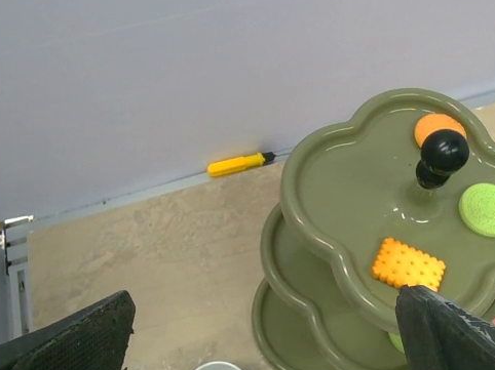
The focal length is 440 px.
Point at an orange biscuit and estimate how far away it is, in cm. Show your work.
Position in the image: (405, 265)
Edge pixels: (377, 255), (439, 283)
Span in the image = √((439 - 377)² + (283 - 255)²) = 68 px
True span ≈ 4.5 cm
Distance = focal length · true span / span in the image = 440 · 4.5 / 68 = 29.1 cm
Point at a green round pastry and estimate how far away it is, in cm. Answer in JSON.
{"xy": [489, 211], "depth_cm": 32.8}
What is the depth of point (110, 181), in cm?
60.6
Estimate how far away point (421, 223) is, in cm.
32.8
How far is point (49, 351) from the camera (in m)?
0.093
